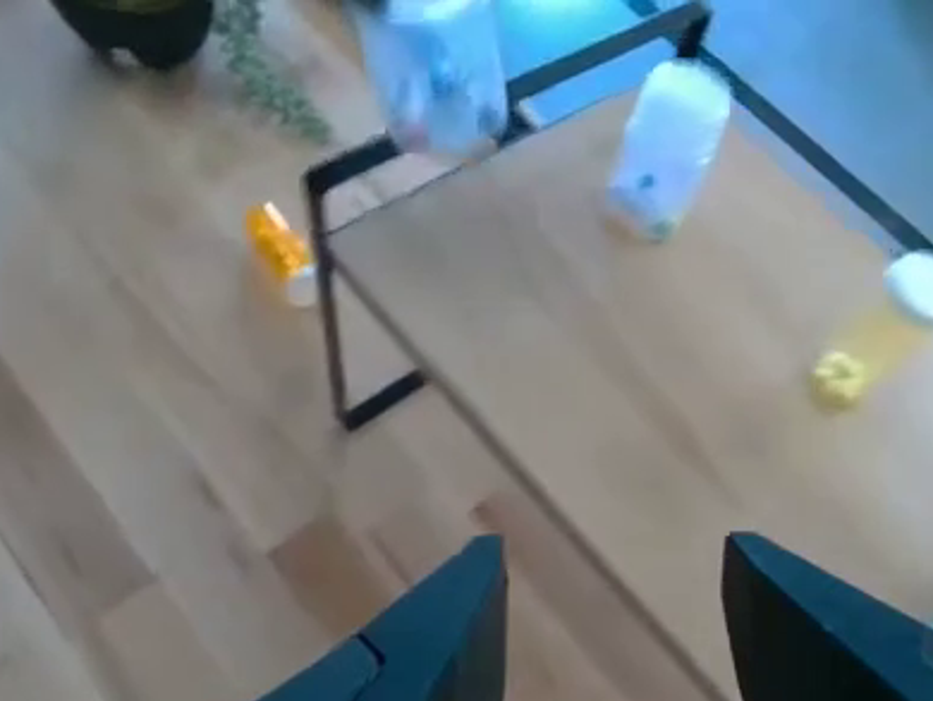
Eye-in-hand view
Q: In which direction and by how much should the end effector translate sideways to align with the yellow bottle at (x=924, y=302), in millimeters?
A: 108 mm to the right
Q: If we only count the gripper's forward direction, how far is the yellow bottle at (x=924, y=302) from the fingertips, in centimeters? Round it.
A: 15 cm
